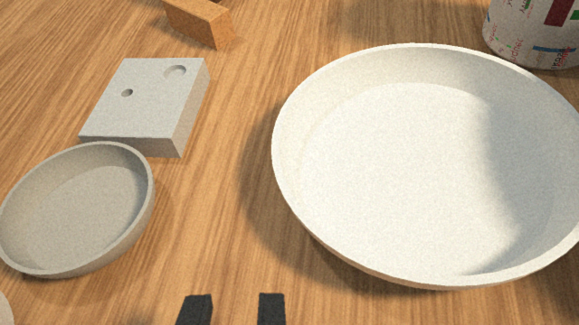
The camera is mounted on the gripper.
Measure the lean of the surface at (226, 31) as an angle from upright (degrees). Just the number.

0

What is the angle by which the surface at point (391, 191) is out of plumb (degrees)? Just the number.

90

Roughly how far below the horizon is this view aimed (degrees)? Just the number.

51

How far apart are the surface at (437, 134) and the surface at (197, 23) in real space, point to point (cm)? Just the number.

17.6

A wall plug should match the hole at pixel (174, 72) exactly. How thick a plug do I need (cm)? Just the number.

1.4

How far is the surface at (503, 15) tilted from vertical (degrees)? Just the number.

0

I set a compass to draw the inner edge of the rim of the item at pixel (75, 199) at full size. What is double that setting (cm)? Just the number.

7.0

